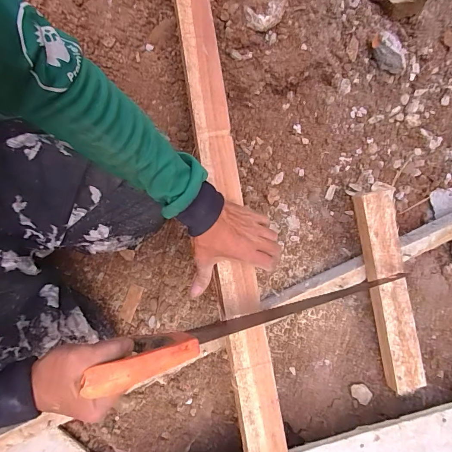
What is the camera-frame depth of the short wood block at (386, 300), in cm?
60.7
